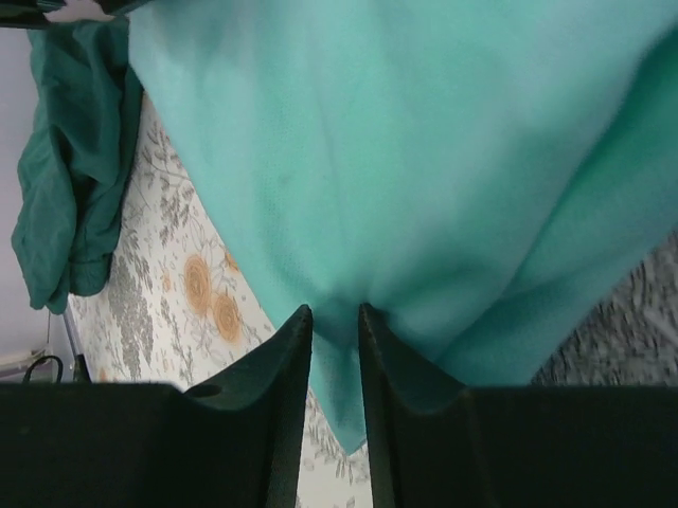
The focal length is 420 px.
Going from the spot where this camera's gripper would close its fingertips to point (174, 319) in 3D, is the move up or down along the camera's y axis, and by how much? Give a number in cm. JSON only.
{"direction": "down", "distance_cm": 2.5}

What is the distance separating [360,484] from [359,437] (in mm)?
28

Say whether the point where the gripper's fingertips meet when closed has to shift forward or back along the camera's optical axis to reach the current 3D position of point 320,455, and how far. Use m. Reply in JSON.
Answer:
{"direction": "forward", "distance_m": 0.035}

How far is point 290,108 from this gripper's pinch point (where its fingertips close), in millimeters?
76

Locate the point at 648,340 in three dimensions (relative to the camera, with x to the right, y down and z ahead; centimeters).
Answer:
(6.9, 1.8, 9.2)

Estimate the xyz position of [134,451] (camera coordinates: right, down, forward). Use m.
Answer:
(-0.016, 0.015, 0.031)

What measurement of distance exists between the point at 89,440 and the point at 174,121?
0.201m

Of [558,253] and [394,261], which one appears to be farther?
[394,261]

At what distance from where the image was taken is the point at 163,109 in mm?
210

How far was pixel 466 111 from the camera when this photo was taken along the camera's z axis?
105 millimetres

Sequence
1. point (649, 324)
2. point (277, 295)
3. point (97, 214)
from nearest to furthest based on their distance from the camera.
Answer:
1. point (649, 324)
2. point (277, 295)
3. point (97, 214)

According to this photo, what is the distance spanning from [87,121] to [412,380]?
33.9cm

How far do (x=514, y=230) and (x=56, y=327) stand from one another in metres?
0.797

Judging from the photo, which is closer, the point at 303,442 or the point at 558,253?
the point at 558,253

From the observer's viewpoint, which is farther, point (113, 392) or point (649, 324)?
point (649, 324)

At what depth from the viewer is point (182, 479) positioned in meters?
0.040

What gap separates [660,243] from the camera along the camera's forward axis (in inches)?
3.50

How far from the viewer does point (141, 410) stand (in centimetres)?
3.3

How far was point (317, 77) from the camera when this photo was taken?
0.140 metres

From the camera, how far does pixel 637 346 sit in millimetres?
94

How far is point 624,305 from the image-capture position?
95 mm

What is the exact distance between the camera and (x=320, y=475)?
18.5cm

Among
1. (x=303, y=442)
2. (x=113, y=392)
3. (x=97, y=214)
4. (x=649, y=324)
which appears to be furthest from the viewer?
(x=97, y=214)

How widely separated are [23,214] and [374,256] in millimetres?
409

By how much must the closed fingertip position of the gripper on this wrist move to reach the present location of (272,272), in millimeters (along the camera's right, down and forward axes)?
(-25, -14, 18)

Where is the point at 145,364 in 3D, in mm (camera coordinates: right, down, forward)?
(-168, 92, 359)

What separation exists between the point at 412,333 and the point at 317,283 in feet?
0.146
